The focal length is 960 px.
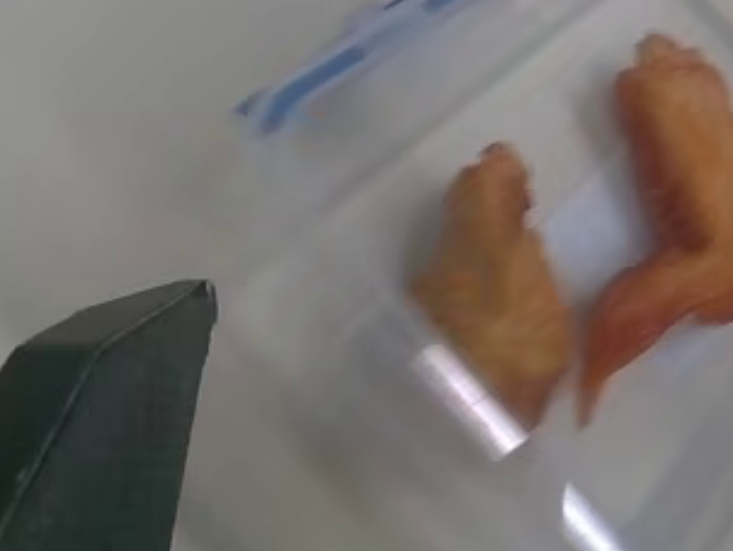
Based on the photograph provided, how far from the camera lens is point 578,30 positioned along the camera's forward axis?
238mm

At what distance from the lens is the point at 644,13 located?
247 millimetres

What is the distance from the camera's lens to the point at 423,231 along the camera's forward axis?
0.676 feet

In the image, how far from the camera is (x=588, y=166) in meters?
0.225

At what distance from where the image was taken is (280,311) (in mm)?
191

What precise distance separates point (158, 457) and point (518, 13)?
0.584ft

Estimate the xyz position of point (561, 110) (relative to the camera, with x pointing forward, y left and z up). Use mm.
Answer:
(228, -47, 40)

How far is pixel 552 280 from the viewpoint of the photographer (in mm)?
196

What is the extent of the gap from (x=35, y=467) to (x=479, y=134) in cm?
16.7

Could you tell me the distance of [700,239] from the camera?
20.2 centimetres

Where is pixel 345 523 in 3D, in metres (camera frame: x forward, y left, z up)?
(0.178, 0.003, -0.045)

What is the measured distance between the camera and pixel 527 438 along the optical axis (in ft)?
0.630

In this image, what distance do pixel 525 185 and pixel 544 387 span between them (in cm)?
4.2

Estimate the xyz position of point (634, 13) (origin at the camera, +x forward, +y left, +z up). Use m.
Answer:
(0.246, -0.071, 0.070)

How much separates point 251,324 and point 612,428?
3.06 inches

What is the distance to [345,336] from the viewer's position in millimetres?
193
